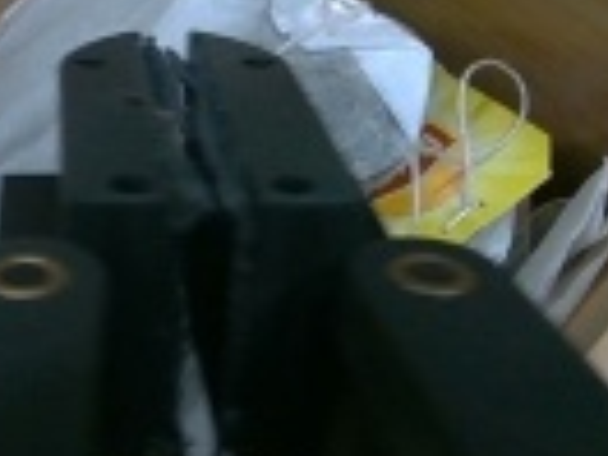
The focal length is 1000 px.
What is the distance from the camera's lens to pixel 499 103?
12.6cm

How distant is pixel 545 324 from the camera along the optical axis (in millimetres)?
71

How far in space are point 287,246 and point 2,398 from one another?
0.088ft

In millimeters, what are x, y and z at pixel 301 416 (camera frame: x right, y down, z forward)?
(-1, 15, 84)

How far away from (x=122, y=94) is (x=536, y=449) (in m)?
0.048

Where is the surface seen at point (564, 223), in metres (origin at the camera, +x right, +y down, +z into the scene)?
(0.028, -0.001, 0.119)

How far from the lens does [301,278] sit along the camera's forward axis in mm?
79

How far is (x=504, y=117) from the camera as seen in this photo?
0.125m

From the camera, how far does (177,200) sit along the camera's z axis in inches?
3.15

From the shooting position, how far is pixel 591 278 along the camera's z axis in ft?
0.365

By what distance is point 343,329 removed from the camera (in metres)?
0.075

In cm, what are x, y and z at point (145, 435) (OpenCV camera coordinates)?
(-1.3, 1.7, 8.1)

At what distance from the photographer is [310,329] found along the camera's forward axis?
81 millimetres

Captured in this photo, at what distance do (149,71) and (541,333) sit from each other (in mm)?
45

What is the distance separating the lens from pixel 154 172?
3.11 inches
